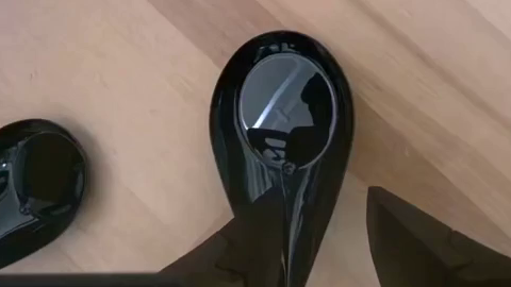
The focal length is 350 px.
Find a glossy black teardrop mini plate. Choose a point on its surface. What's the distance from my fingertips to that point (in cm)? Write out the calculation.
Where the fingertips would meet: at (328, 202), depth ~ 10.9 cm
Glossy black teardrop mini plate: at (21, 184), depth ~ 13.8 cm
Forward = object depth - fingertip depth = 13.8 - 10.9 = 2.9 cm
Right of the fingertips ~ -12.1 cm
Down from the fingertips ~ -0.2 cm
Distance = sqrt(forward**2 + right**2 + down**2) = sqrt(2.9**2 + (-12.1)**2 + (-0.2)**2) = 12.4 cm
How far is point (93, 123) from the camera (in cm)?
14.6
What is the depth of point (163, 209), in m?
0.145
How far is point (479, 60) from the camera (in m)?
0.117
